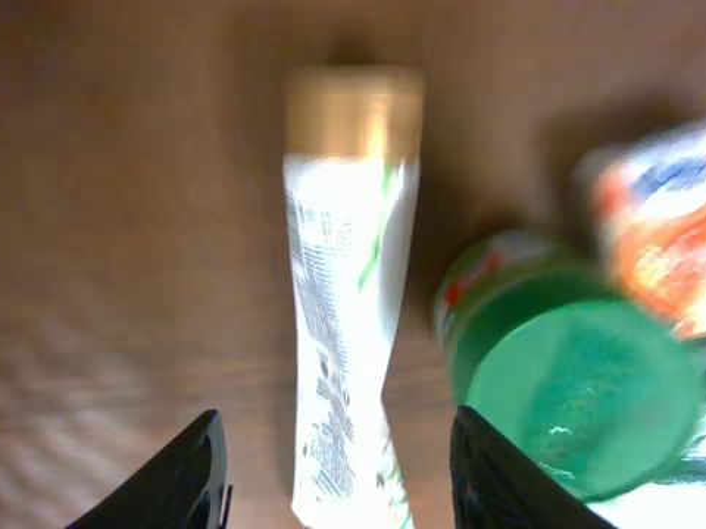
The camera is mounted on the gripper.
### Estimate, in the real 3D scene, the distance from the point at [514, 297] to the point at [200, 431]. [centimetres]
9.8 centimetres

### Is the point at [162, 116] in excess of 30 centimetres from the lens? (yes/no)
No

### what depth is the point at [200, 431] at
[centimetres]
8.1 centimetres

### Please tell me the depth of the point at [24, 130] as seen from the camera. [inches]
8.1 inches

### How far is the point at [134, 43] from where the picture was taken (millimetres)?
193 millimetres

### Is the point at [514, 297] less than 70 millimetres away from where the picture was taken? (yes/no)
No

